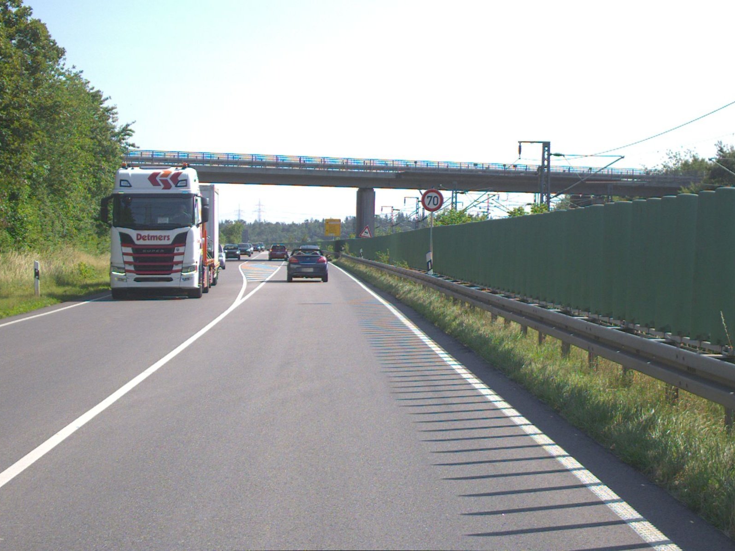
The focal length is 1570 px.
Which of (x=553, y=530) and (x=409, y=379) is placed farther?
(x=409, y=379)

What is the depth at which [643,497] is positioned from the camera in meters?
9.52

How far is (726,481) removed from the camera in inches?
375

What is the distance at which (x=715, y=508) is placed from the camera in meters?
9.07

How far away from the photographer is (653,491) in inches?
386

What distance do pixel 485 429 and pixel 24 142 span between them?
39.3 m

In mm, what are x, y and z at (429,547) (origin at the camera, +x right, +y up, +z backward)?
(311, -1356, -7896)

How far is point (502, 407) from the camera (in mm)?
14766

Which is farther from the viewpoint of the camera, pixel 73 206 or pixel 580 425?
pixel 73 206

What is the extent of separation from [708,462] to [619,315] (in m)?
6.37

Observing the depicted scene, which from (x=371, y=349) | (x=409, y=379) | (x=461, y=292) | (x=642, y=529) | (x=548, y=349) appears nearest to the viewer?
(x=642, y=529)

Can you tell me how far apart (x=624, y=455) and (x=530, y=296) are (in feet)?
42.2

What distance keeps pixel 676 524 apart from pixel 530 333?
14.3m

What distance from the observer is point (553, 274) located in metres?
21.5

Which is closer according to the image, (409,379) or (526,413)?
(526,413)

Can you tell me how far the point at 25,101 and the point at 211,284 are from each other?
11.1m

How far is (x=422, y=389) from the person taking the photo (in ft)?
54.1

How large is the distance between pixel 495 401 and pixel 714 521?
6608 millimetres

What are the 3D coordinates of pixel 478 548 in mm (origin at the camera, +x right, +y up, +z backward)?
(554, -1353, -7876)

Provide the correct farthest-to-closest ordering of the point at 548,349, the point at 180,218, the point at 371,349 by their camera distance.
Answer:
the point at 180,218 → the point at 371,349 → the point at 548,349

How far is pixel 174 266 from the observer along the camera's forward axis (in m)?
44.0

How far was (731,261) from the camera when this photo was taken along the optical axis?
11941 mm

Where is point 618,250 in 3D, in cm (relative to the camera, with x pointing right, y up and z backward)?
(264, 26, -1660)
